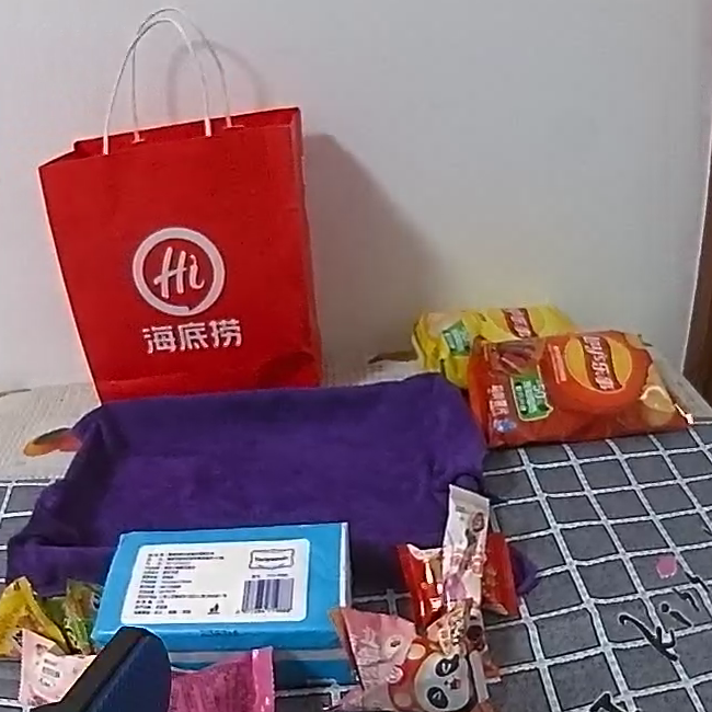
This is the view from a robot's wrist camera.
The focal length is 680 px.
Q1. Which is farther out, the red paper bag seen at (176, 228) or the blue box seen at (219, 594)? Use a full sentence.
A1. Between the blue box seen at (219, 594) and the red paper bag seen at (176, 228), the one that lies farther from the camera is the red paper bag.

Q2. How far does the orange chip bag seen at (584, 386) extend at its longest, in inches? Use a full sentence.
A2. The length of the orange chip bag seen at (584, 386) is about 7.0 inches.

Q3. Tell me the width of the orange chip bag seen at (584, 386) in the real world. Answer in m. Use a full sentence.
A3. The width of the orange chip bag seen at (584, 386) is 0.099 metres.

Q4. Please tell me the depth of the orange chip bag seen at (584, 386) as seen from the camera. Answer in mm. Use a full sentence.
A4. From the viewpoint of this photo, the orange chip bag seen at (584, 386) is 587 millimetres away.

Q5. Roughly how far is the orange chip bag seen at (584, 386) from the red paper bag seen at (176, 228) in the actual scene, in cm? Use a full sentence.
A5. The actual distance between the orange chip bag seen at (584, 386) and the red paper bag seen at (176, 228) is close to 37.9 centimetres.

